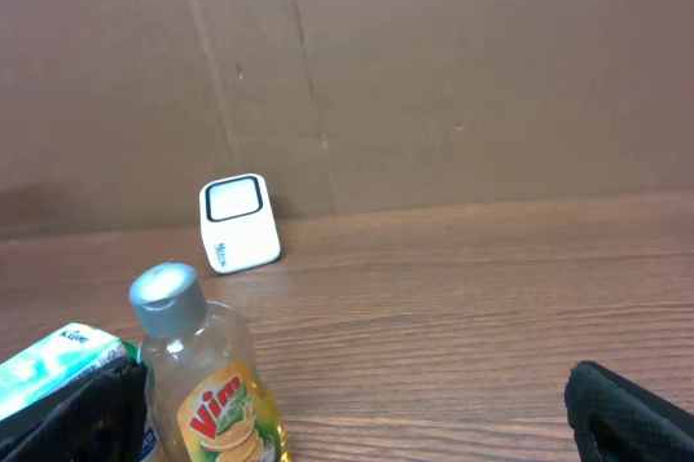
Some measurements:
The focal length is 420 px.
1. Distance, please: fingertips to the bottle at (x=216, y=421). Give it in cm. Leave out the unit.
15.8
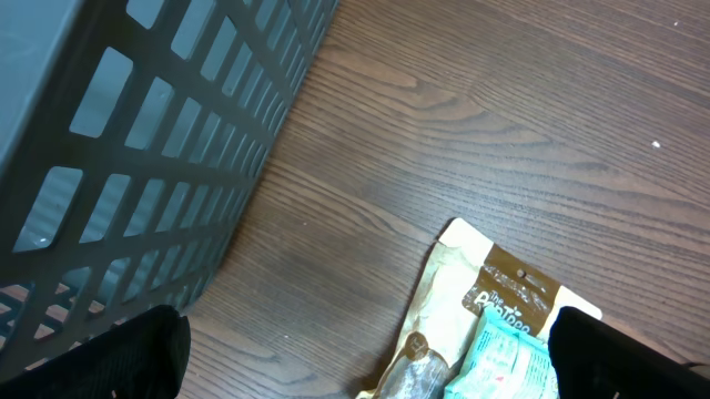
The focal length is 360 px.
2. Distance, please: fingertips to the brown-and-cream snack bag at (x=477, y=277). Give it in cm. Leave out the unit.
24.0
